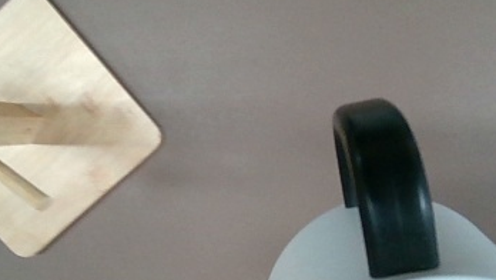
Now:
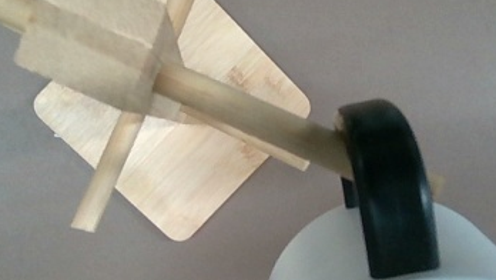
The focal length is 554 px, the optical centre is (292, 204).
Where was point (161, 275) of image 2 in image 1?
out of view
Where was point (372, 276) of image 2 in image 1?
moved
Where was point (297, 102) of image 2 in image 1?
[148, 129]
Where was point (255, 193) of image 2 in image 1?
[105, 216]
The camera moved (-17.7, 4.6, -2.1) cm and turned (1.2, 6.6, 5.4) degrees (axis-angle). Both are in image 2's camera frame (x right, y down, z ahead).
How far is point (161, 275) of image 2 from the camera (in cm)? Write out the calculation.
Same point in image 1: out of view, so can't triangulate
Depth by eye ≈ 45.9 cm
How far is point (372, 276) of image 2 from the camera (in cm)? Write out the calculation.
Same point in image 1: it moved, so can't triangulate
Depth by eye ≈ 12.3 cm
